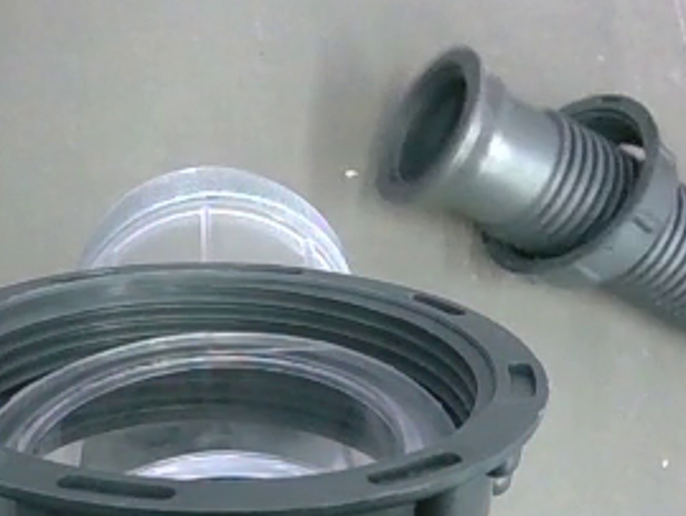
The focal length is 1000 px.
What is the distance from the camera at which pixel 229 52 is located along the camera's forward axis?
352 mm

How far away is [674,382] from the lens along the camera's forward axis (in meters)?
0.408

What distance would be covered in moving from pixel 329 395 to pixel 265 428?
0.010 meters

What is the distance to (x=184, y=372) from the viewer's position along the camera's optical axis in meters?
0.141

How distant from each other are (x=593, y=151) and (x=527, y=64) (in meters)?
0.072

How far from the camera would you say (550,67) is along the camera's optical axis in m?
0.409

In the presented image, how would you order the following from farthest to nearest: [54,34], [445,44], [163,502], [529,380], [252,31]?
[445,44], [252,31], [54,34], [529,380], [163,502]

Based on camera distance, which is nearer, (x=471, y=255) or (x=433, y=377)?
(x=433, y=377)

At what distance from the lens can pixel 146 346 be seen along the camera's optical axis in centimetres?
14.1

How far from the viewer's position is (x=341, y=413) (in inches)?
5.37

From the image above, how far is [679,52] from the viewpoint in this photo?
43.8 centimetres

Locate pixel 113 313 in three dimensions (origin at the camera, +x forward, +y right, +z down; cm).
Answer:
(14.0, -3.3, 0.8)

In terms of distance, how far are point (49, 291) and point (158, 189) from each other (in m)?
0.049

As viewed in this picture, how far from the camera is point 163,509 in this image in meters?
0.083

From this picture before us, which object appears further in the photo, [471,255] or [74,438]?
[471,255]

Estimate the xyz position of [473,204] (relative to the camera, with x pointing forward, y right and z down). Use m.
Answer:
(0.341, 0.042, -0.017)

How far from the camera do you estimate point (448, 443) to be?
0.100 meters

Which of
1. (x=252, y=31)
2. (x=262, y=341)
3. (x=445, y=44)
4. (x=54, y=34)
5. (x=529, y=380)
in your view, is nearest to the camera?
(x=529, y=380)

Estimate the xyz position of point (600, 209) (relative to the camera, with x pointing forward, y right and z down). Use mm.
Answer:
(343, 84, -15)

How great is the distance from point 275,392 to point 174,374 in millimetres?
15

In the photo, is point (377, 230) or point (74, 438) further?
point (377, 230)

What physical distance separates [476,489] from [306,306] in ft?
0.175

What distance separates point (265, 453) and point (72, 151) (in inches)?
8.20
